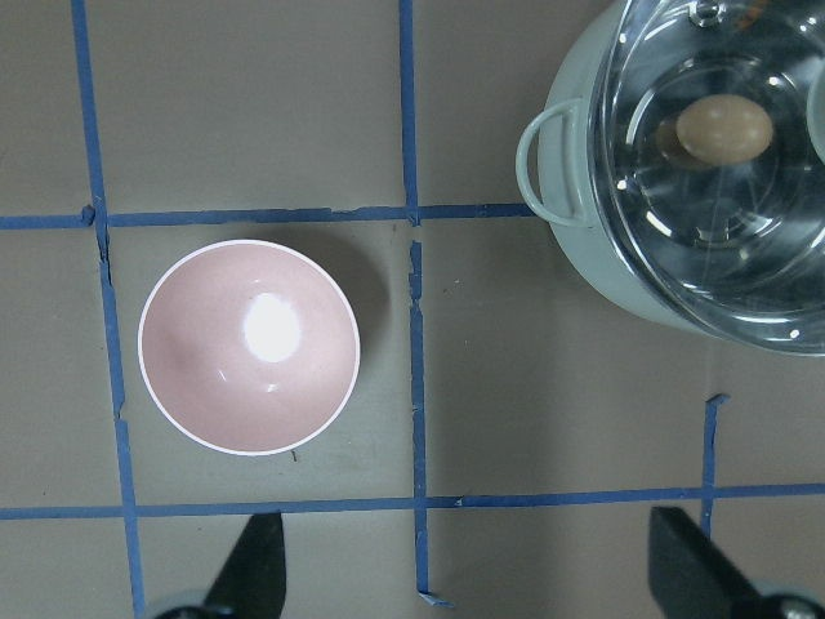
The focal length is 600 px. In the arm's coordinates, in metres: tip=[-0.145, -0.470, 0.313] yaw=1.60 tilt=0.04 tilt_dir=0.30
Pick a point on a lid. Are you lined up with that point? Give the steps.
Lid: pixel (709, 119)
Going straight down, the gripper lands at: (427, 327)
Offset right in the image ≈ 0.154 m
Offset up in the image ≈ 0.138 m
Image right, in the arm's axes = (cos(yaw), sin(yaw)) = (cos(1.60), sin(1.60)) = (-0.029, 1.000)
Image up, in the arm's axes = (-sin(yaw), cos(yaw)) = (-1.000, -0.029)
Move = offset right * image right + offset up * image up = 0.154 * (-0.029, 1.000) + 0.138 * (-1.000, -0.029) = (-0.142, 0.150) m
Goal = tip + move = (-0.145, -0.470) + (-0.142, 0.150) = (-0.287, -0.320) m
Length of the move = sqrt((-0.142)^2 + 0.150^2) = 0.207 m
Lined up (within 0.02 m)? 0.207 >= 0.02, so no
